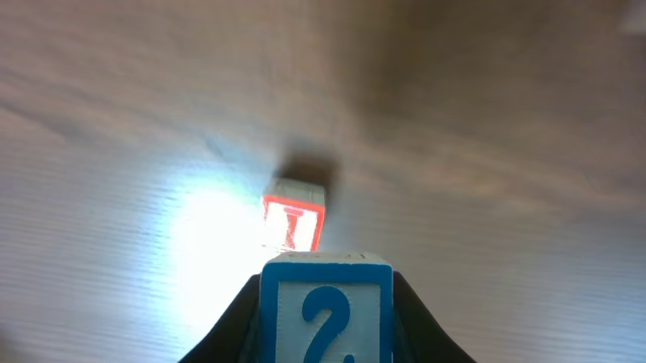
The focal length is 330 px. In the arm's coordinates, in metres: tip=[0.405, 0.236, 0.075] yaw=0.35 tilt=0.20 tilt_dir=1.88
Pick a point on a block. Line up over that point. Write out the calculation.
Block: at (326, 291)
Going straight down, the gripper lands at: (319, 300)
Error right in the picture ≈ 0.002 m
Error up in the picture ≈ 0.013 m
Picture right, in the arm's axes = (cos(yaw), sin(yaw)) = (cos(0.35), sin(0.35)) = (0.939, 0.343)
Picture up, in the arm's axes = (-sin(yaw), cos(yaw)) = (-0.343, 0.939)
Move = error right · picture right + error up · picture up = 0.002 · (0.939, 0.343) + 0.013 · (-0.343, 0.939) = (-0.003, 0.013) m
Target = tip + move = (0.405, 0.236) + (-0.003, 0.013) = (0.402, 0.249) m
Length of the move = √((-0.003)² + 0.013²) = 0.013 m
Lined up already (within 0.02 m)? 0.013 < 0.02, so yes
